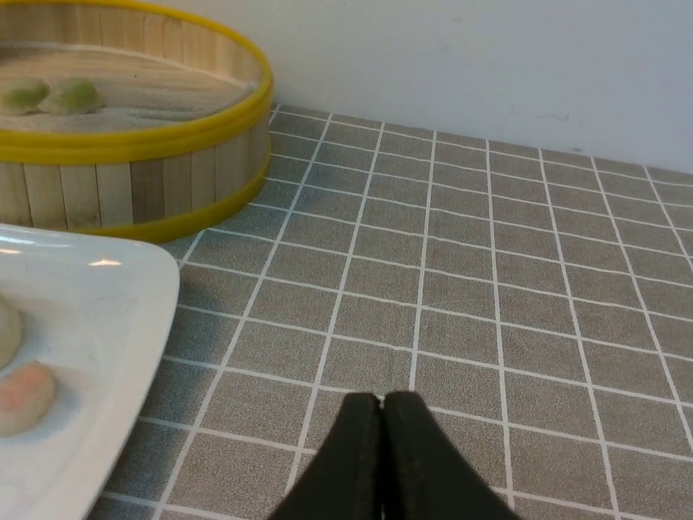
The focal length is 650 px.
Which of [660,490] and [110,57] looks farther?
[110,57]

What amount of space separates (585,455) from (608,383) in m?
0.06

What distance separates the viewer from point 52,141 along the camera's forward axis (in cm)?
35.7

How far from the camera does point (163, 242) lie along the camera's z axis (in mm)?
411

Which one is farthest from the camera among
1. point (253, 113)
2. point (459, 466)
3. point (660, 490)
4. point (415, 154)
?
point (415, 154)

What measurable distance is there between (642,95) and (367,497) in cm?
56.6

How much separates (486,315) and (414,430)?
0.917 ft

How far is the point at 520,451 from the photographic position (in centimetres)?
28.6

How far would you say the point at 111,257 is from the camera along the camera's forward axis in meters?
0.36

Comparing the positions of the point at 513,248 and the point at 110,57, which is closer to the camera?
the point at 513,248

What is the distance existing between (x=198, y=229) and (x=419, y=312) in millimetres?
155

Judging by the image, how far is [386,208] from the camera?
18.17 inches

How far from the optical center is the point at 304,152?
1.739ft

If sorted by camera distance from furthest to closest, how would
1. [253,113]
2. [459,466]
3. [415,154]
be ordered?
[415,154], [253,113], [459,466]

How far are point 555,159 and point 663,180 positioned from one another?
9.1cm

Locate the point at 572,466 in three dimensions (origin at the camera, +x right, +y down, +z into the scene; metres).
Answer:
(0.098, 0.089, 0.281)

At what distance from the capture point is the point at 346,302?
1.209 feet

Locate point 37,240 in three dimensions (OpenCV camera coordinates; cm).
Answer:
(-16.9, -1.0, 36.6)

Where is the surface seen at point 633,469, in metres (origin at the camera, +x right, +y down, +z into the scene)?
(0.125, 0.091, 0.282)

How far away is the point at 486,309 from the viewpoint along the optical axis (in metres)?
0.37

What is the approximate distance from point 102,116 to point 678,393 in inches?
16.21

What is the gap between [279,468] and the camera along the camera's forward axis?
271mm

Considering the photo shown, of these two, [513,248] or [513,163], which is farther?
[513,163]
